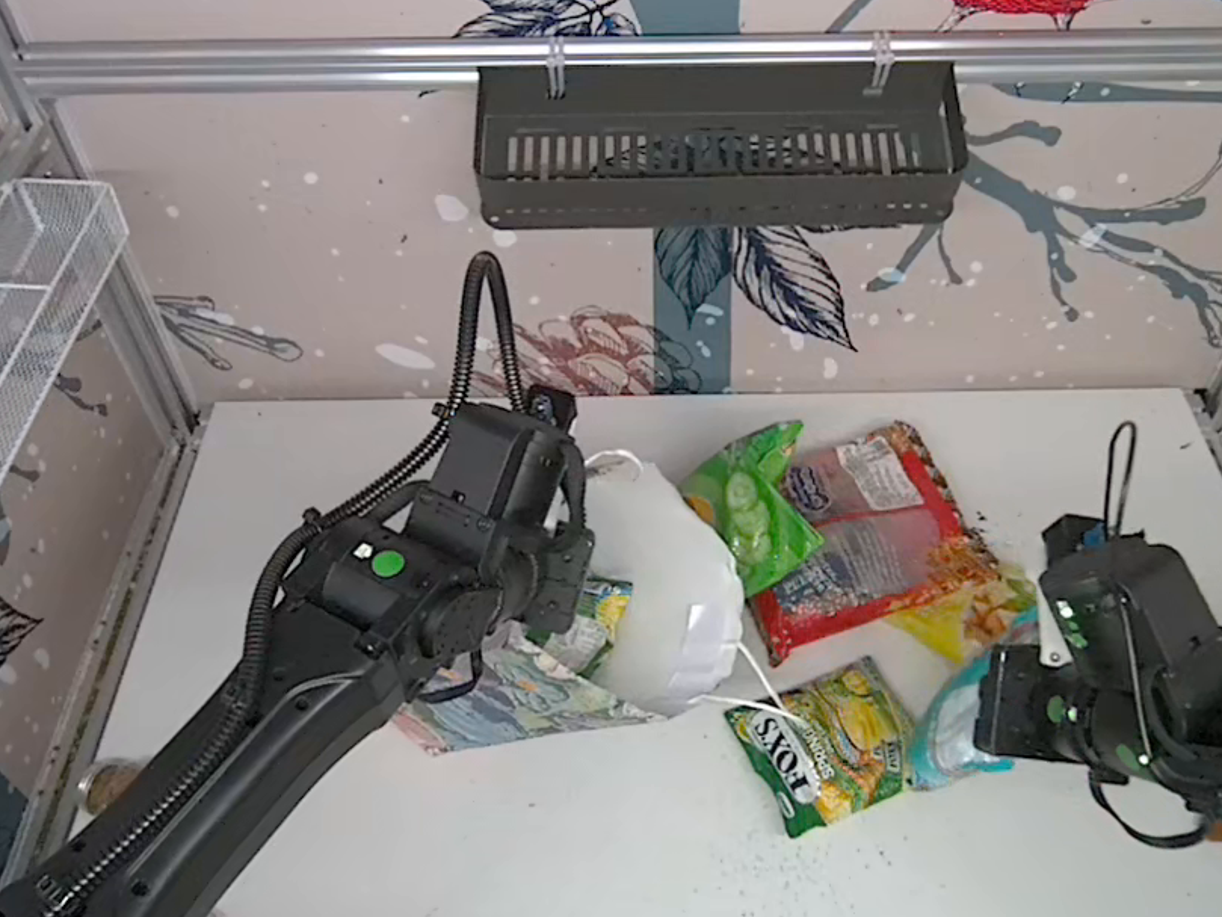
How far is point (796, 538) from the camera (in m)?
0.934
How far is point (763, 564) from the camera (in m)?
0.952
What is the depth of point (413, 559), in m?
0.528
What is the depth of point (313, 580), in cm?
52.2
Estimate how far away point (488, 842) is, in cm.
91.4
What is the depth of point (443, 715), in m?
0.889
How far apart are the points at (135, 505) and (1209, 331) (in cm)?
119.6
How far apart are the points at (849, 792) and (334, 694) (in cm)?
55.2
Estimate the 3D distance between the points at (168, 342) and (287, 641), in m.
0.831
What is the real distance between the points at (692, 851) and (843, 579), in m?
0.279
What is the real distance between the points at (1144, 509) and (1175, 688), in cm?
66.7
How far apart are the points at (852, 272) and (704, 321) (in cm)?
16.7
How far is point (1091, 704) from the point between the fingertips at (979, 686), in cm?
15.4
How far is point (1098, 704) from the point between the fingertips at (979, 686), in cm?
16.1
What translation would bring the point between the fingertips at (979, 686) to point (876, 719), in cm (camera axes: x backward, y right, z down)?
-19.7, -2.9, 6.2
